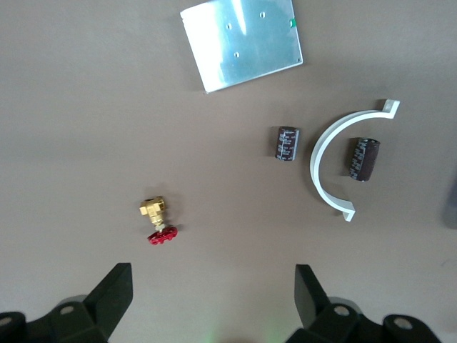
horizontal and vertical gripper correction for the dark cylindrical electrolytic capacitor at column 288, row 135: right 9.2 cm, then up 9.7 cm
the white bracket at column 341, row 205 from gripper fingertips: 33.9 cm
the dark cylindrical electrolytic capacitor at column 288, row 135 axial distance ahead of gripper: 24.0 cm
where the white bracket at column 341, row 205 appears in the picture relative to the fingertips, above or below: above
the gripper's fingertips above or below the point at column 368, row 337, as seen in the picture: above
